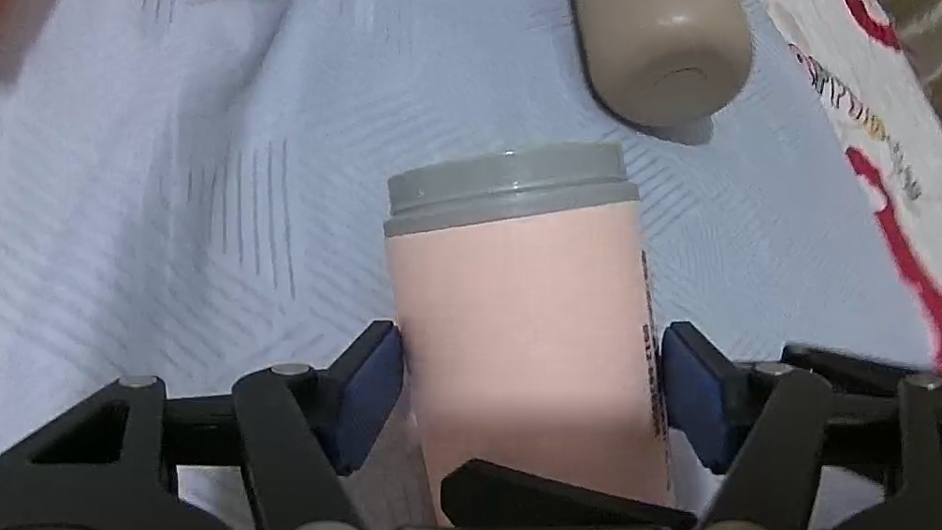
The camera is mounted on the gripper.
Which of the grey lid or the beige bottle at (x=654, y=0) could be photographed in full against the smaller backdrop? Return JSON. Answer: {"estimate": "the grey lid"}
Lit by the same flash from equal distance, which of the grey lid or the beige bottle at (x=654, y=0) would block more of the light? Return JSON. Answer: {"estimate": "the beige bottle"}
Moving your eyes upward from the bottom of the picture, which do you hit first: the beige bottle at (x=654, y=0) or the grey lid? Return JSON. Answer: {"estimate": "the grey lid"}
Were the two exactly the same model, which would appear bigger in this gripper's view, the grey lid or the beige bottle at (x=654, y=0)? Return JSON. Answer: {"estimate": "the grey lid"}
